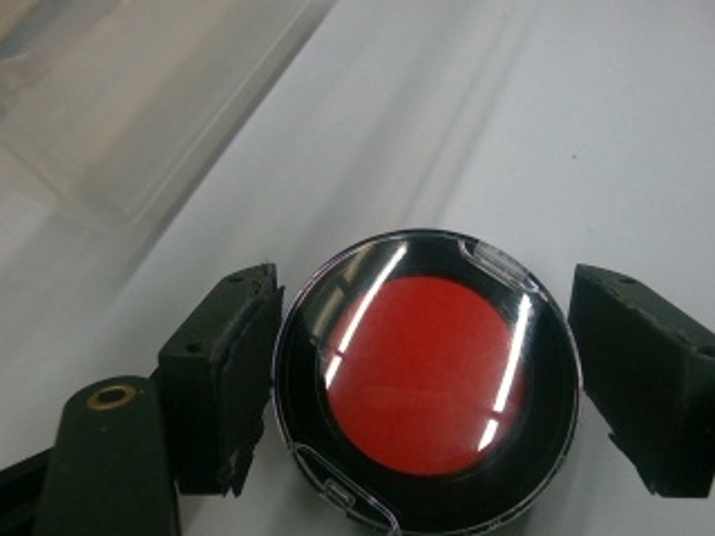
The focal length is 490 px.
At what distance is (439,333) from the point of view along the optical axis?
0.278ft

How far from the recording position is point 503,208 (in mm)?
133

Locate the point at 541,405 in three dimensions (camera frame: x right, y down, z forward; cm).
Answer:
(3.1, 2.3, 7.9)

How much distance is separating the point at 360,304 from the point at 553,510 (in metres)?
0.062

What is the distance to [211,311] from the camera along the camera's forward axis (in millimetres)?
79

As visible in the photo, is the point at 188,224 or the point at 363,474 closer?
the point at 363,474

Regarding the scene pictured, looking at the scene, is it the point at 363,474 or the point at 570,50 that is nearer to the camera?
the point at 363,474

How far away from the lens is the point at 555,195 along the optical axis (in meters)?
0.134

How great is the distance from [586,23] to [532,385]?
0.143 m

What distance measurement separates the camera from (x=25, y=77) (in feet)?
0.521

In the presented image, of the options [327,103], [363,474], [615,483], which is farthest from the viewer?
[327,103]

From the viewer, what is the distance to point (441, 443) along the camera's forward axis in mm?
78

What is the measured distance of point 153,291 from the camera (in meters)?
0.126

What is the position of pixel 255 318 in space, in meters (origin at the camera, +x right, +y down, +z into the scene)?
(-0.017, 0.008, 0.081)

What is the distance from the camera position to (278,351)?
0.277 ft

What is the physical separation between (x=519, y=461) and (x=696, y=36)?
0.542 ft
